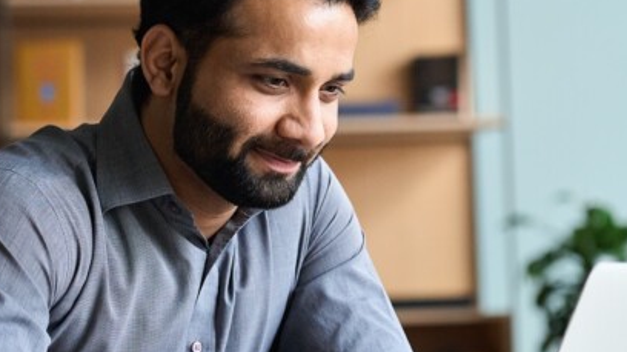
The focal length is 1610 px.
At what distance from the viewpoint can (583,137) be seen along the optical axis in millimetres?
5586

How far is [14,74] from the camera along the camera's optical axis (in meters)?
5.08

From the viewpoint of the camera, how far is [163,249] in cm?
173

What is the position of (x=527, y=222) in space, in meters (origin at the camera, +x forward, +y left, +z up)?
(5.26, -0.70, -0.15)

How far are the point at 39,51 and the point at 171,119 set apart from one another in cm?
328

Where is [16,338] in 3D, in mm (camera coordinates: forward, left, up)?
(1486, 275, -151)

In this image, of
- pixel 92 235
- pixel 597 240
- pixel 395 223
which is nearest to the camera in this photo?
pixel 92 235

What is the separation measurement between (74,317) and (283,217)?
0.35 m

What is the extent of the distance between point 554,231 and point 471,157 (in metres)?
0.47

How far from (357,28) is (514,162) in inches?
153

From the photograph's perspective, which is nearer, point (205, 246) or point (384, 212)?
point (205, 246)

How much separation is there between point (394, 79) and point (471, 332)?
87 centimetres

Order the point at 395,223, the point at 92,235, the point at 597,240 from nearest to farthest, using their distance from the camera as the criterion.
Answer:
the point at 92,235 → the point at 597,240 → the point at 395,223

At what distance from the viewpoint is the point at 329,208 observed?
198 centimetres

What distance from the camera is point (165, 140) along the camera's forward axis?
5.94 ft

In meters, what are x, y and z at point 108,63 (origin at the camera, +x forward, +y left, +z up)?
(5.17, 0.66, 0.36)

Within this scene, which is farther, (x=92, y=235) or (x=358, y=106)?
(x=358, y=106)

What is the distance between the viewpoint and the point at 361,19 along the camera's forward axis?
70.2 inches

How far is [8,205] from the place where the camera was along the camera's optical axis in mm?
1553

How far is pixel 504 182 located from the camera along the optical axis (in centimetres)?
547

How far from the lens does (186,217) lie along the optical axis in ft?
5.75

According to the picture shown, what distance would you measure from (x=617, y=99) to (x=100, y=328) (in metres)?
4.15

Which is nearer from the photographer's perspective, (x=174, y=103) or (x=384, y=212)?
(x=174, y=103)
